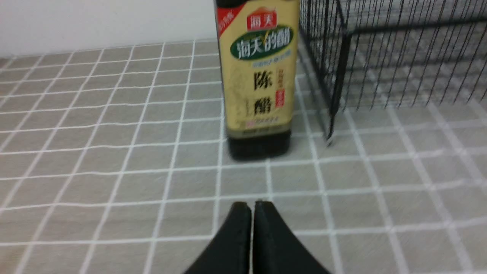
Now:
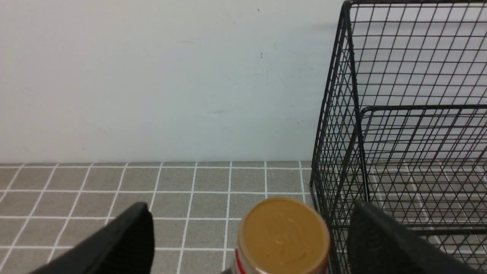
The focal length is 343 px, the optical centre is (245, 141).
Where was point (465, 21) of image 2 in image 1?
out of view
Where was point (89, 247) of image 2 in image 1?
on the gripper
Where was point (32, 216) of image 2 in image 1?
[56, 78]
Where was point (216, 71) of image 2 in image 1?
out of view
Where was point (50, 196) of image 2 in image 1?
[70, 66]
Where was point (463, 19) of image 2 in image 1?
out of view
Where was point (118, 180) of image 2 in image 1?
[128, 55]
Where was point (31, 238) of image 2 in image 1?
[57, 88]
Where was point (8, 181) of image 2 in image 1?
[32, 62]
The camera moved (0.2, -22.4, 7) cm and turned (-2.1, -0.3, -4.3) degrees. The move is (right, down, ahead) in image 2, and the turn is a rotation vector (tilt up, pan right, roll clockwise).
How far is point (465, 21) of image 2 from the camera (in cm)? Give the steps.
Same point in image 1: out of view, so can't triangulate
Estimated depth: about 35.3 cm
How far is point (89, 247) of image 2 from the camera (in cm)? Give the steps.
Same point in image 1: it moves with the camera, so can't triangulate
Estimated depth: about 8.4 cm
